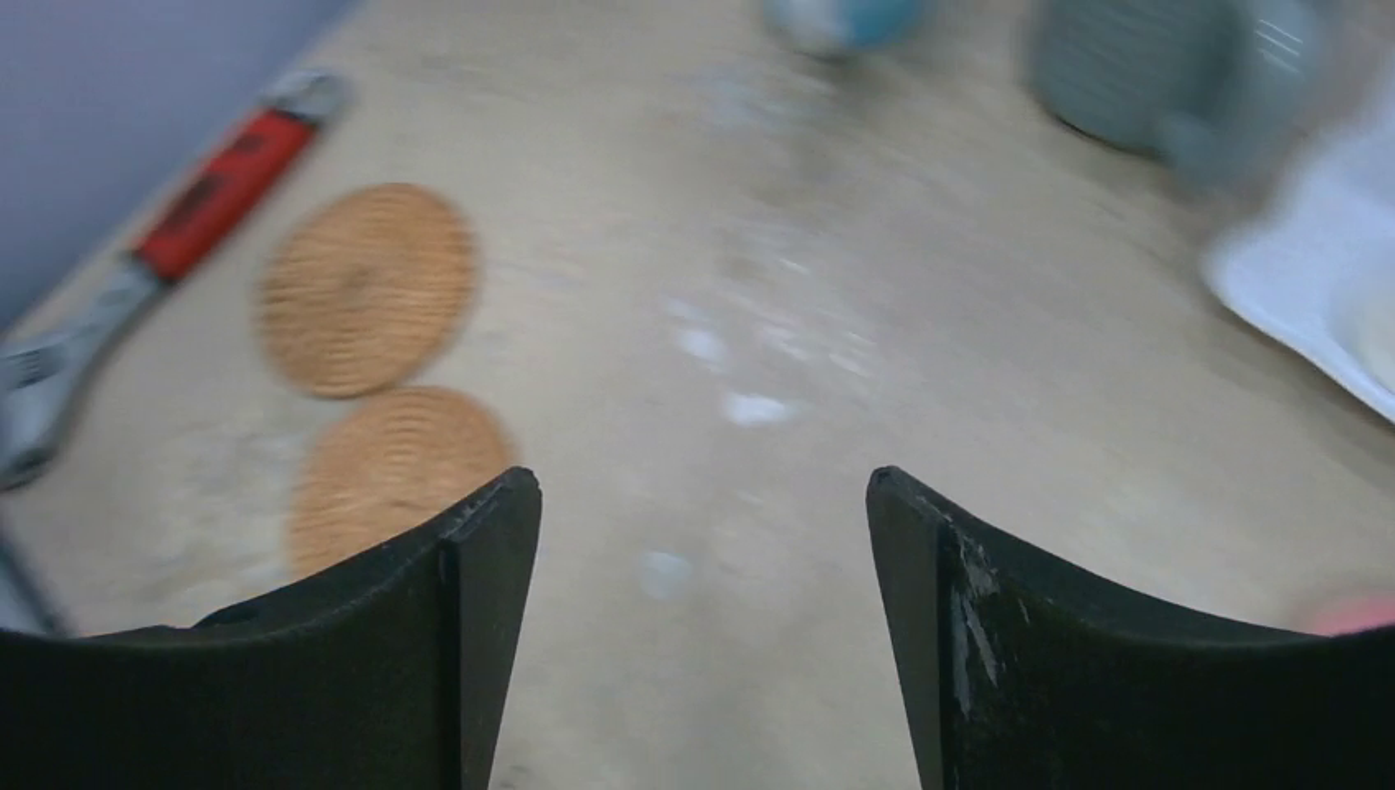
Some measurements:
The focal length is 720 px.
Query: Hey, how wide's the red handle? Use a full sentence.
Result: Width-wise, the red handle comes in at 1.2 in.
Query: How far off is the red handle @ 216,201 from the grey mug @ 1175,78? Use a full sentence.
Result: distance from the grey mug @ 1175,78 to the red handle @ 216,201 is roughly 16.3 in
Query: From the image, estimate how long the red handle really is. Use a full sentence.
Result: The span of the red handle along its longest direction is 3.9 in.
